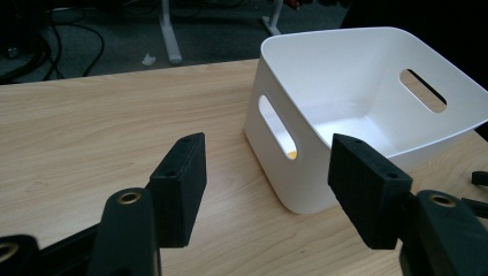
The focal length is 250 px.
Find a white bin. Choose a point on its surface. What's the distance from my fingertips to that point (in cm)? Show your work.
Where the fingertips would meet: at (265, 154), depth ≈ 11.4 cm
White bin: at (329, 90), depth ≈ 42.6 cm
Forward = object depth - fingertip depth = 42.6 - 11.4 = 31.2 cm
Right of the fingertips ≈ 13.6 cm
Down from the fingertips ≈ -9.0 cm
Total distance = sqrt(forward^2 + right^2 + down^2) = sqrt(31.2^2 + 13.6^2 + (-9.0)^2) = 35.2 cm
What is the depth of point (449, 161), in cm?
43.6
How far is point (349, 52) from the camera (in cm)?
37.1
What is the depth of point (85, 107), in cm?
36.0
